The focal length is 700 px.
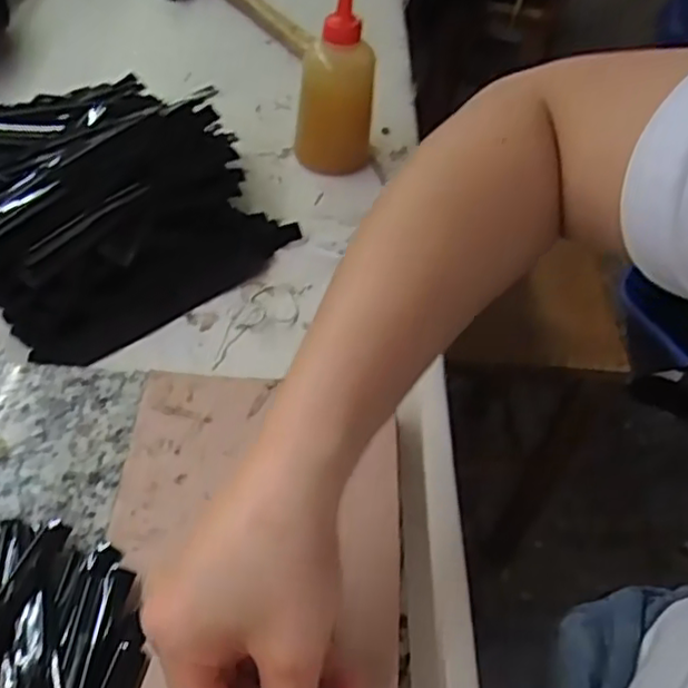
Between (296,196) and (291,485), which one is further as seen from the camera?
(296,196)

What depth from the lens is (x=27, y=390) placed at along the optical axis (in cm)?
39.1

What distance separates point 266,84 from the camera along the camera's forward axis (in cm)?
71.6

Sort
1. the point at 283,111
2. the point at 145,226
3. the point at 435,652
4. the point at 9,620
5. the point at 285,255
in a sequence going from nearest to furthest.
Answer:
the point at 9,620 < the point at 435,652 < the point at 145,226 < the point at 285,255 < the point at 283,111

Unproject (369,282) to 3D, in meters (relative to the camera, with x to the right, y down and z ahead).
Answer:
(0.009, -0.024, 0.291)

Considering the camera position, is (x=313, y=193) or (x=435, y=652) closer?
(x=435, y=652)

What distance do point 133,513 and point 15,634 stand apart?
82mm

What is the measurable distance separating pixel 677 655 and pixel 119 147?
467mm

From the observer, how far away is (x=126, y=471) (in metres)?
0.360

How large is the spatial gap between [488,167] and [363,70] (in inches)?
12.98

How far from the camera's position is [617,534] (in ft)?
4.130

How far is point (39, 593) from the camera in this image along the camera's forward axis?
0.964 feet

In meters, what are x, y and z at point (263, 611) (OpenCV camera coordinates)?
(-0.028, 0.092, 0.229)

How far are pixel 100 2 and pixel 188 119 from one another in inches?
16.33

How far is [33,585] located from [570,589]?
1.107 metres

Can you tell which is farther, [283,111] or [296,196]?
[283,111]

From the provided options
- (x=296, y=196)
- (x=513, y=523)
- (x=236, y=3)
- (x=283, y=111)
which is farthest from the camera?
(x=513, y=523)

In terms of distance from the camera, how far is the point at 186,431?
1.251 feet

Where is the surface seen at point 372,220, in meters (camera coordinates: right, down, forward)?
(0.010, -0.050, 0.304)

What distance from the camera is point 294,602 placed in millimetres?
233

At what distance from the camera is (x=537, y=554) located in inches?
47.30

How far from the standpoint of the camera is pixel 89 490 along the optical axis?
1.143 feet

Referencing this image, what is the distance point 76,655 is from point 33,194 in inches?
11.83
